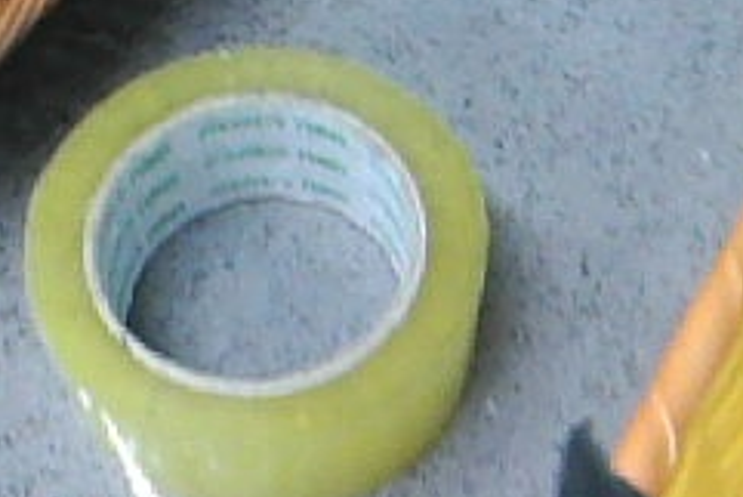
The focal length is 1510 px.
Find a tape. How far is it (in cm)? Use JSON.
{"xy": [214, 131], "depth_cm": 38.8}
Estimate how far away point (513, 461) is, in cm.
37.7
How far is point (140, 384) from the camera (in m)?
0.34
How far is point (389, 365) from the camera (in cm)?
34.1
